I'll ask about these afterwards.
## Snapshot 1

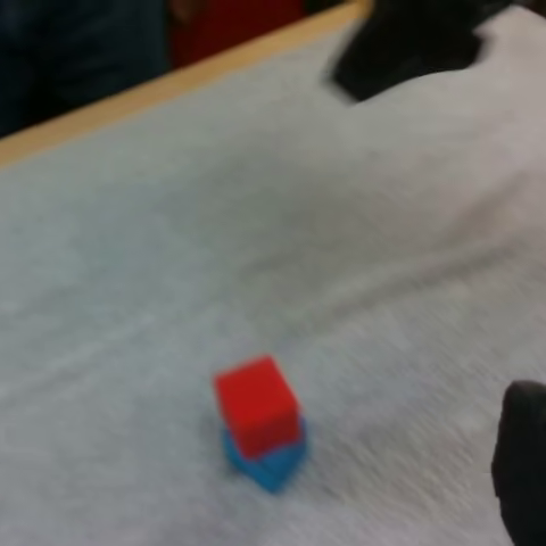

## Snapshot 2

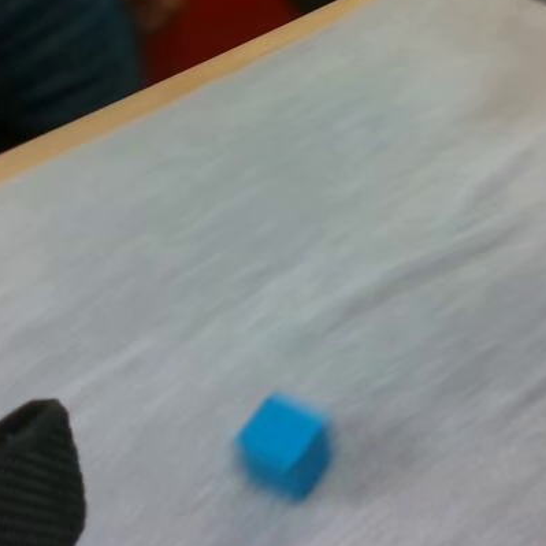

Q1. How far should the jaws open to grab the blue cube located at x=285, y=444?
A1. I'd put it at 5.1 cm.

